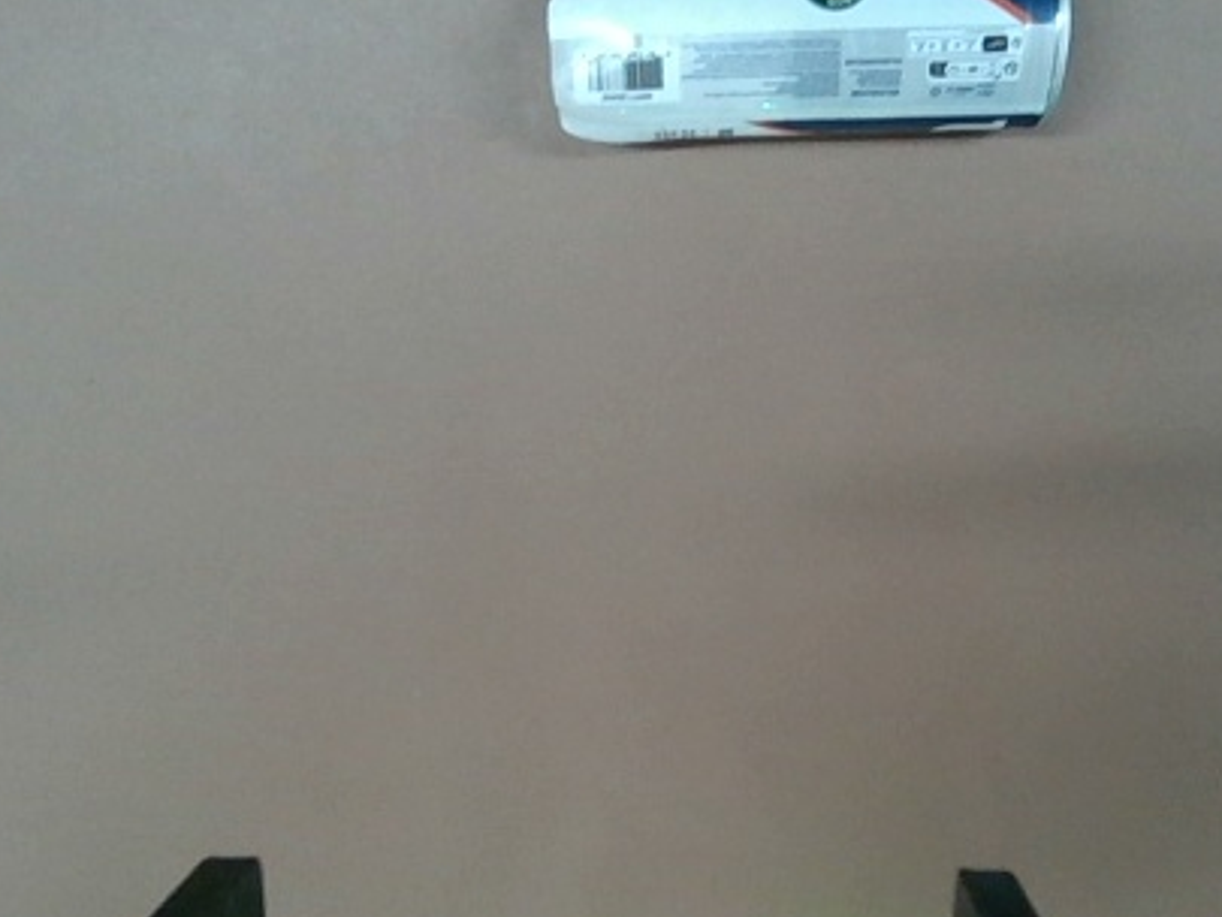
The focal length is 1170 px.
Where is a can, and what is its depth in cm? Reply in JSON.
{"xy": [939, 40], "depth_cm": 46.7}
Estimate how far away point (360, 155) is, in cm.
55.9
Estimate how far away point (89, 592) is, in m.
0.633
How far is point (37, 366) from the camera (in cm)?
59.6
